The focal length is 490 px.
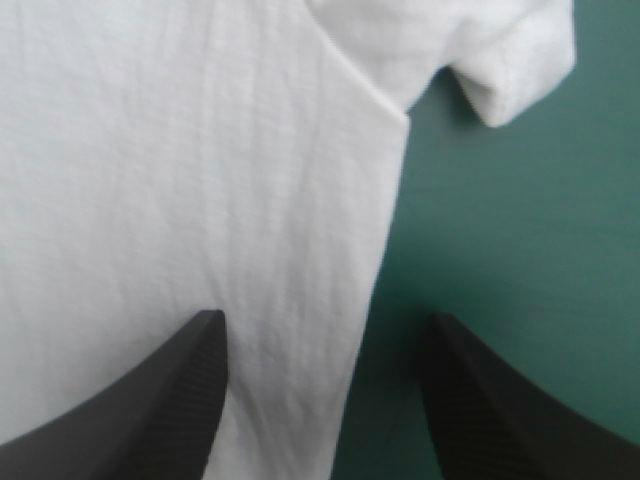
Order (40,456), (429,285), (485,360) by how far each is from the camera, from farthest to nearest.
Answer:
(429,285), (485,360), (40,456)

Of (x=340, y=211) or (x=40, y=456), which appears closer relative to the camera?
(x=40, y=456)

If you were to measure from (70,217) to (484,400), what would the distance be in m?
0.092

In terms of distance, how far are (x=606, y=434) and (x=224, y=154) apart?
85mm

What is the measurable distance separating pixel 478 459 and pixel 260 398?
0.053m

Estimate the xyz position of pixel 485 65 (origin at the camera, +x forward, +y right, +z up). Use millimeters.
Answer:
(104, 35, 32)

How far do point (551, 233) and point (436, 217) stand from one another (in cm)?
2.7

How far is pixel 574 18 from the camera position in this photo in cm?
10.8

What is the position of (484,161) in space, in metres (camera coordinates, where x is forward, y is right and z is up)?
(0.112, 0.037, 0.012)

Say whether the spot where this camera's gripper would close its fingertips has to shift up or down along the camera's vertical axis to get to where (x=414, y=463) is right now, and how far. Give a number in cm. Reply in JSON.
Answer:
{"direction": "down", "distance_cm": 2.9}

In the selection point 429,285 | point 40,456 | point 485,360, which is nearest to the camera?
point 40,456

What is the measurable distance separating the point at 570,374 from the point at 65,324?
0.119 m

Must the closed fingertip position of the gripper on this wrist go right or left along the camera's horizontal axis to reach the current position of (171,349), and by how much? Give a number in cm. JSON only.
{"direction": "left", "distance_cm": 3.0}

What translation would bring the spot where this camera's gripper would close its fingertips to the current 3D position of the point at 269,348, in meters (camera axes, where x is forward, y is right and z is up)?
(-0.005, -0.013, 0.001)

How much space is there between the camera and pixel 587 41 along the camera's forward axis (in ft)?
0.356

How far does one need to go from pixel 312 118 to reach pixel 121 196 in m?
0.045

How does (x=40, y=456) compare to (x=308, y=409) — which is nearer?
(x=40, y=456)

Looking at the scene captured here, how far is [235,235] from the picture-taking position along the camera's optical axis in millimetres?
111

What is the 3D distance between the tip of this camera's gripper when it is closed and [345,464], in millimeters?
30

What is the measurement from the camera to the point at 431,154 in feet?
0.365

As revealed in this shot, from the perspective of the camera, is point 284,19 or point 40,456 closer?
point 40,456

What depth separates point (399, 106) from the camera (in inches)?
4.21

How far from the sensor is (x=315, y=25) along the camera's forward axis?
0.105 meters

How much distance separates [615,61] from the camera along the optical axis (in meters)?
0.109

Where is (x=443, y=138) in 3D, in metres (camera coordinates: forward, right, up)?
(0.111, 0.028, 0.018)

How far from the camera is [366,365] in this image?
11.9 centimetres

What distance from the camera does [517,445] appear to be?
0.069 m
